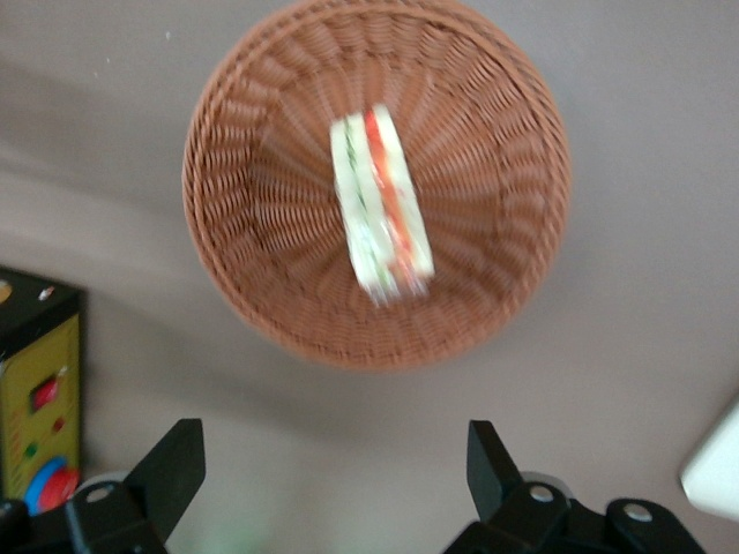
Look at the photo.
**Which side of the basket at <255, 231> do I nudge, right or left, so it ends up closer to the middle of the image?
(1) right
(2) left**
2

**Is more or less of the basket at <255, 231> found on the photo's right half than on its left half?
(1) more
(2) less**
2

